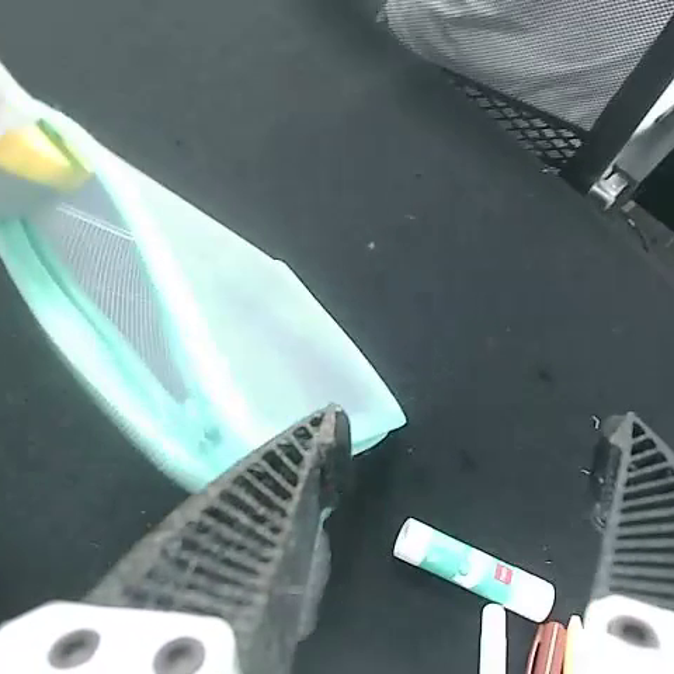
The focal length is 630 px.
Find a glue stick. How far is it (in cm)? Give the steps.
Location: (427, 548)
Endpoints: (399, 535), (550, 606)
Span in the image = √((550 − 399)² + (606 − 535)²) = 167 px
Real span ≈ 8.4 cm
Distance = focal length × real span / span in the image = 630 × 8.4 / 167 = 31.7 cm
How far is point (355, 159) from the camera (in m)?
0.44
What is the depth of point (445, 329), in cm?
38.8
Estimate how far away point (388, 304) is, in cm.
38.5
